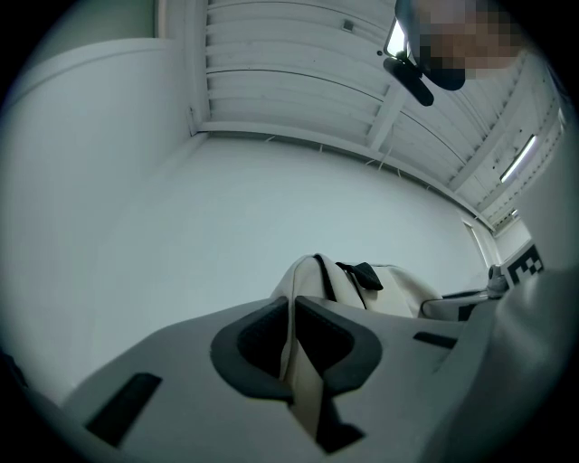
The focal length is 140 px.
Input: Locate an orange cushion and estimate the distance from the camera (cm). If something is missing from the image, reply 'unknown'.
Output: unknown
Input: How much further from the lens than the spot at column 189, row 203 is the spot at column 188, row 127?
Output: 27.1 centimetres.
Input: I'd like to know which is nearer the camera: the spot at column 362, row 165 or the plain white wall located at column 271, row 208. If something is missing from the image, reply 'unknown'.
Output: The plain white wall located at column 271, row 208.
